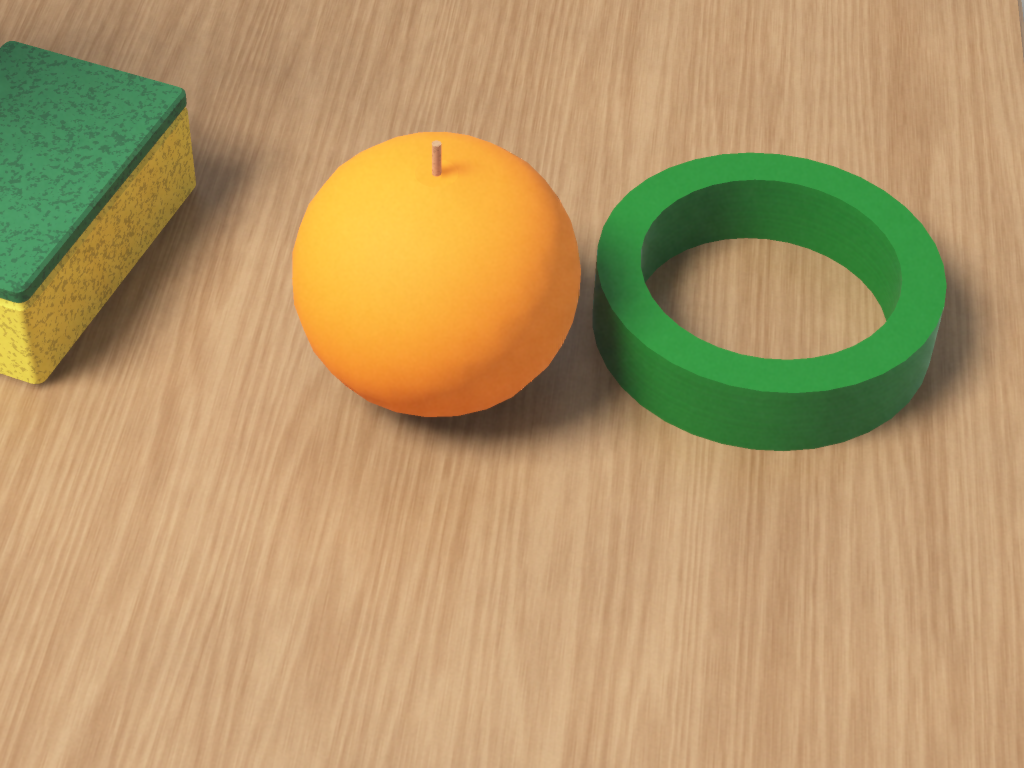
- Could you estimate how far the sponge at pixel [78, 193] is from the camera? In cm, please.
- 57.4 cm
- How distant is the spot at [126, 161] from the sponge at pixel [78, 193]? In cm, please.
- 1.9 cm
- From this vantage point, how far off is the spot at [882, 706]? In cm, please.
- 50.8 cm
- What's the z-distance of the spot at [6, 198] from the camera? In cm, please.
- 57.2 cm
- Let me know the depth of the spot at [24, 329]. In cm, please.
- 55.8 cm
- Depth to the spot at [486, 351], please. In cm, please.
- 52.9 cm
